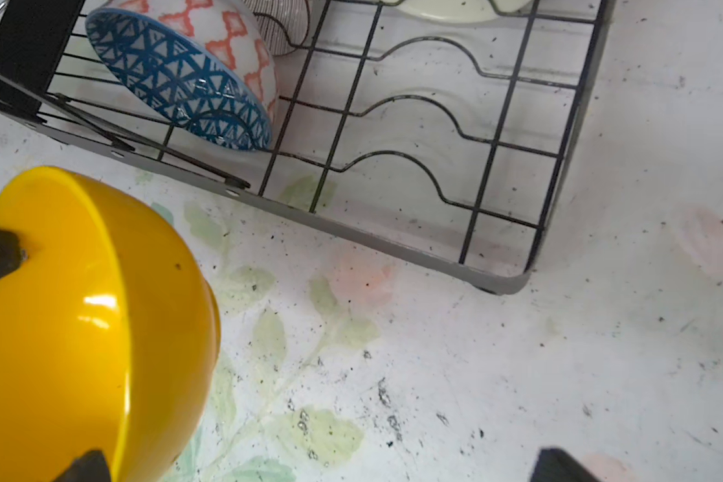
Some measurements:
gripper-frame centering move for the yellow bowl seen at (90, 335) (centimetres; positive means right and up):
-9.5, -3.3
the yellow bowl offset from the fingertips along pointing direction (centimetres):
8.3
